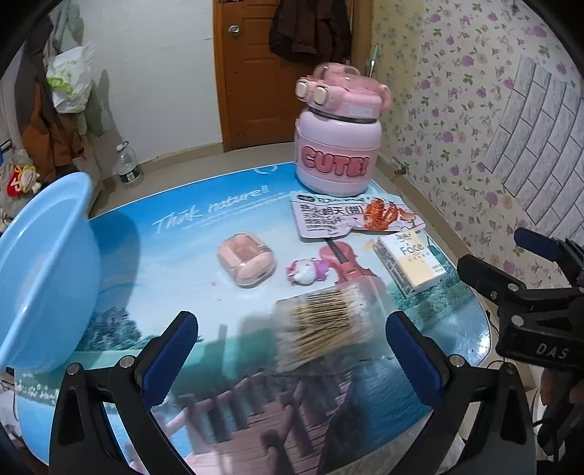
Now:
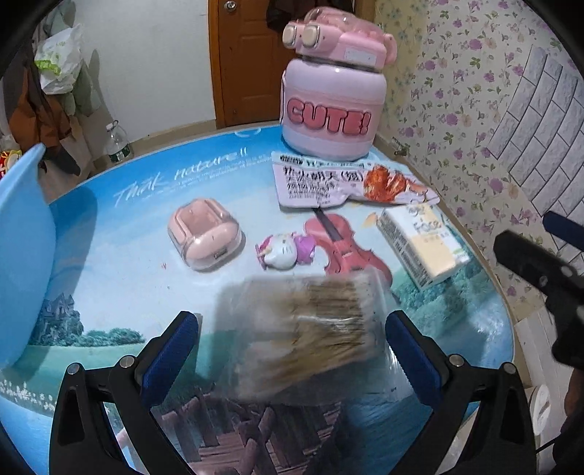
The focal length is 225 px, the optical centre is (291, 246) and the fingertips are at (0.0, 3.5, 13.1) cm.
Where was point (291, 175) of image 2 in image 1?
[307, 212]
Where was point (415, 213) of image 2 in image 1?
[402, 239]
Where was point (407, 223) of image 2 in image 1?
[396, 248]
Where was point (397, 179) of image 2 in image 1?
[390, 211]
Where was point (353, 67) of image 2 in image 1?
[354, 120]
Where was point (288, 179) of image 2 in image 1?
[305, 215]
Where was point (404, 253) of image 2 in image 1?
[394, 270]
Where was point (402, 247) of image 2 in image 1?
[392, 266]
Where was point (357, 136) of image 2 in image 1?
[358, 177]
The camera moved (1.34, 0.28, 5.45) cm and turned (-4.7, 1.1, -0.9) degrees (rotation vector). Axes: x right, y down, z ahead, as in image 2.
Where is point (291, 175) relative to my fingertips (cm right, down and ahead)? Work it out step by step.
In image 1: (307, 212)
Lens distortion: too large to triangulate
Depth by eye ≈ 17.8 cm
Right of the camera ≈ 0.0 cm
Down from the camera ≈ -5.8 cm
From the fingertips = (right, down, depth) - fingertips = (0.0, -5.8, 17.8) - (0.0, 3.5, 13.1) = (0.0, -9.3, 4.7) cm
Between the fingers? no
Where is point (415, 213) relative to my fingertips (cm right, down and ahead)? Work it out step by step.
In image 1: (402, 239)
Lens distortion: too large to triangulate
Depth by eye ≈ 14.8 cm
Right of the camera ≈ 9.3 cm
Down from the camera ≈ -2.5 cm
From the fingertips = (right, down, depth) - fingertips = (9.3, -2.5, 14.8) - (0.0, 3.5, 13.1) = (9.3, -6.0, 1.7) cm
Between the fingers? no
